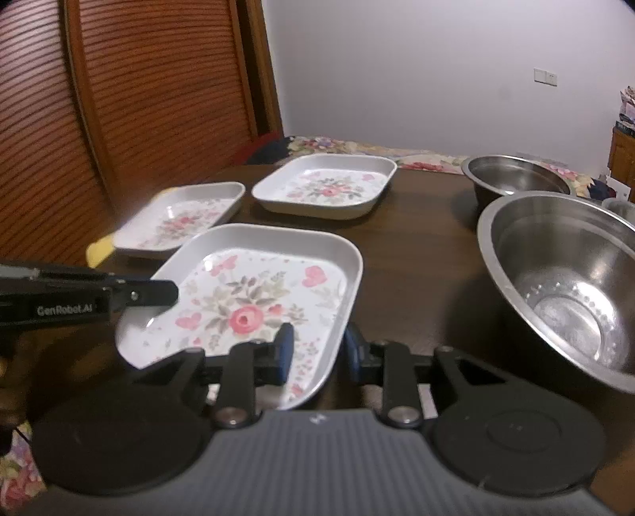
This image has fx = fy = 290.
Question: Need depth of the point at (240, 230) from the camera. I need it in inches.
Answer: 9

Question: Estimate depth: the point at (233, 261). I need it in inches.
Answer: 8

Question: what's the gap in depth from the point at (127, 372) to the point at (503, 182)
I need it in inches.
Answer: 5

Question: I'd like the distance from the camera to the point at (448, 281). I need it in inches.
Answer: 8

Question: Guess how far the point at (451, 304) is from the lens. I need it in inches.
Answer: 7

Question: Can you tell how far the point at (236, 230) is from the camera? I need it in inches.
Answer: 9

